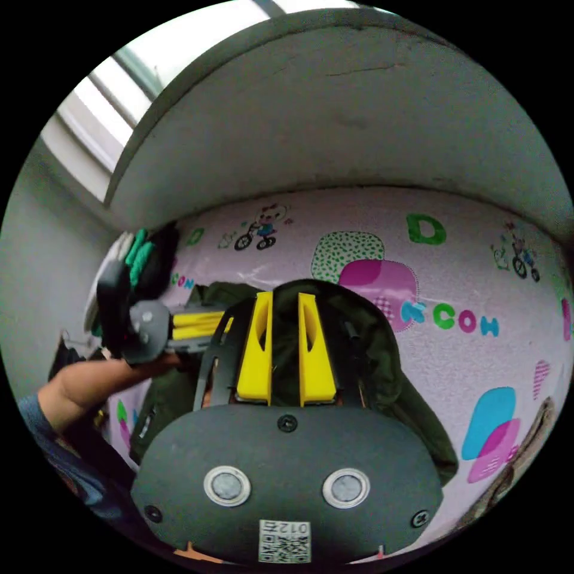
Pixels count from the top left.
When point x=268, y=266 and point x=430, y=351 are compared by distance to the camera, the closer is point x=430, y=351.
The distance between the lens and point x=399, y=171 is 22.6 centimeters.
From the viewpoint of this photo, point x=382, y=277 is 20.9 centimeters away.
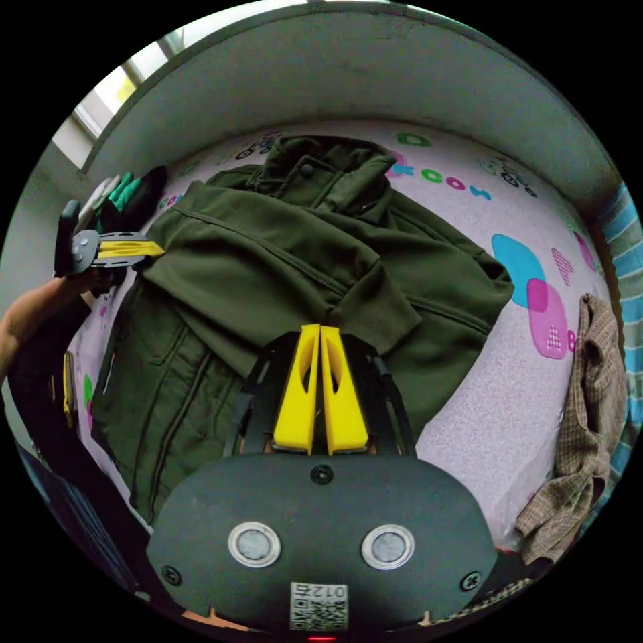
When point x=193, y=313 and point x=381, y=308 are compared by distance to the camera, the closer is point x=381, y=308.
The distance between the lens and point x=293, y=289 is 15.0 centimeters.
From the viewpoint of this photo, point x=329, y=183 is 16.5 centimeters away.
